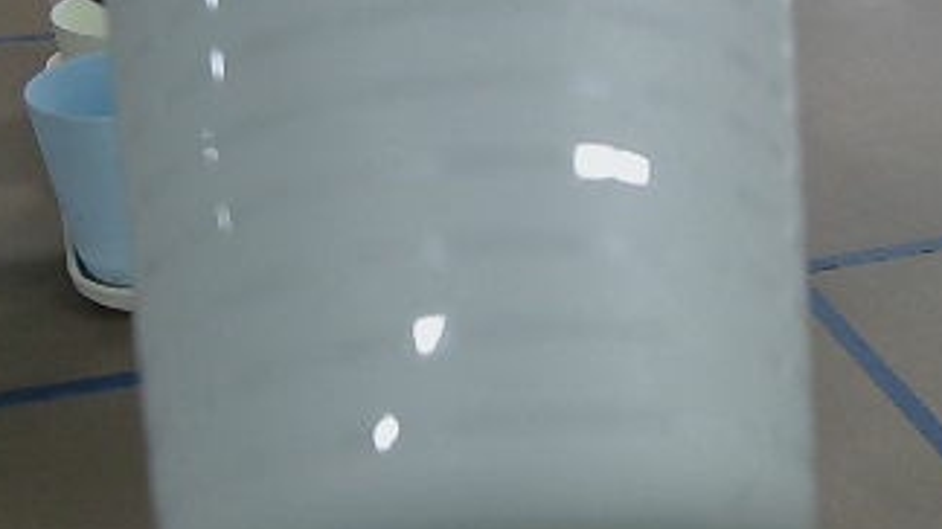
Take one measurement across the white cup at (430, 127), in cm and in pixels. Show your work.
Actual size ≈ 6.3 cm
Endpoints: (125, 152), (791, 98)
Size in pixels = √((791 − 125)² + (152 − 98)²) = 668 px
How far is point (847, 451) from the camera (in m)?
0.48
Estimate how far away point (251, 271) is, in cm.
11.1
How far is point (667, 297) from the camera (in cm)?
11.0
